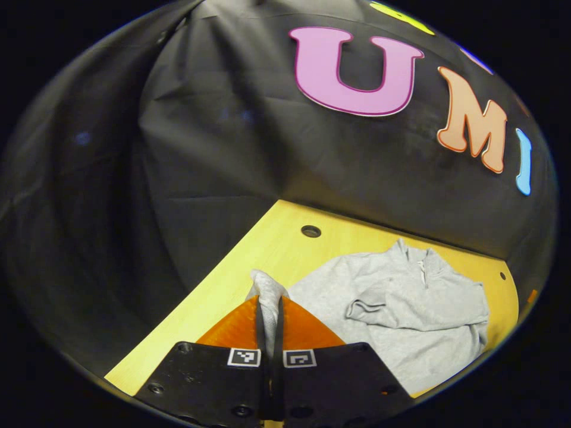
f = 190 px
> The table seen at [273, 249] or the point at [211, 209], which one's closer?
the table seen at [273, 249]
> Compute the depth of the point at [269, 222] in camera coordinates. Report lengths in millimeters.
484 mm
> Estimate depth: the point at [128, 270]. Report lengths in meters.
0.432 m
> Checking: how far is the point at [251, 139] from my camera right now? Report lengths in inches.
18.0 in
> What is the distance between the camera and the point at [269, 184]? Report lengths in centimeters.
53.9 cm
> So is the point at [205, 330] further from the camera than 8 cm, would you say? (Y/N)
Y
